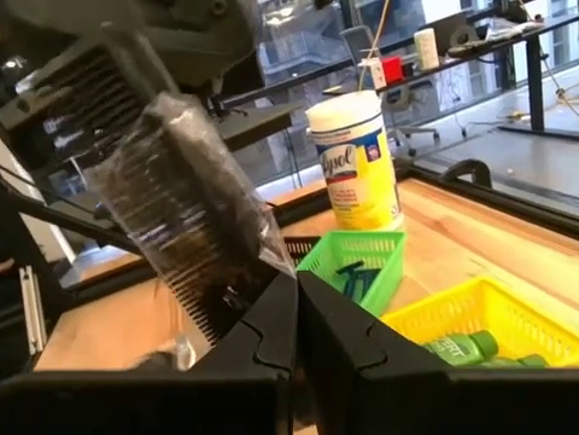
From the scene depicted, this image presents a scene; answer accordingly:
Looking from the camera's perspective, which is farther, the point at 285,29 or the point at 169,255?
the point at 285,29

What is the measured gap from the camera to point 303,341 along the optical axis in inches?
3.50

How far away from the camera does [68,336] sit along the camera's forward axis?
2.034 ft

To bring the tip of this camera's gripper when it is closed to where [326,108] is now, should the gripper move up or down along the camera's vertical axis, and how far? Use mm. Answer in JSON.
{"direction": "up", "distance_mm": 181}

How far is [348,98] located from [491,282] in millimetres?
338

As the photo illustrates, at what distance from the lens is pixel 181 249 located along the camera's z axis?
107 mm

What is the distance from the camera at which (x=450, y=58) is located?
99.05 inches

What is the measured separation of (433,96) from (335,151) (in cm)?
361.0

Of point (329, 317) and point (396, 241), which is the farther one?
point (396, 241)

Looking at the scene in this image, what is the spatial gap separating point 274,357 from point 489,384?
3.3cm

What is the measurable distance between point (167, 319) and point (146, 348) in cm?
6.1

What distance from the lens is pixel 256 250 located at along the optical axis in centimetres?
10.6

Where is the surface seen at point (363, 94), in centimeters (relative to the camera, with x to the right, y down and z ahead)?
(10.9, -18.2, 59.0)

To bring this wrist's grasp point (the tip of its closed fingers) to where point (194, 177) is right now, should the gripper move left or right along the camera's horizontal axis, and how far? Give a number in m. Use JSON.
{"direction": "left", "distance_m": 0.029}

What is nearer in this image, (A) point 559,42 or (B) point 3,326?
(B) point 3,326

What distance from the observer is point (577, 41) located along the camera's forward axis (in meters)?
3.770

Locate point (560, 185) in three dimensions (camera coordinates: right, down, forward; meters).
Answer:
(1.568, -0.185, 2.359)

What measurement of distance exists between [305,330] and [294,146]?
333.5 centimetres

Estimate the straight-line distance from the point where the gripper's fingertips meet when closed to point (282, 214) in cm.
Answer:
69.1

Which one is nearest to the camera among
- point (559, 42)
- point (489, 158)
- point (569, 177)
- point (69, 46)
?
point (69, 46)

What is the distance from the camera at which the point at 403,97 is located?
365.4cm

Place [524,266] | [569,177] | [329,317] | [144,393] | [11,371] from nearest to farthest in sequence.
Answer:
[144,393]
[329,317]
[524,266]
[11,371]
[569,177]

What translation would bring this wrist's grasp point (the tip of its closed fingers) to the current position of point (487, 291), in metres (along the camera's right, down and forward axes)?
(0.180, 0.050, 0.264)

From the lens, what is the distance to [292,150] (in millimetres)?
3365

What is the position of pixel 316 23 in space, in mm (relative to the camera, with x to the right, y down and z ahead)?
(228, -1666, 3370)

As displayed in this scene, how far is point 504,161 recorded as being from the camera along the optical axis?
9.335 feet

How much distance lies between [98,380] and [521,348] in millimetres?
388
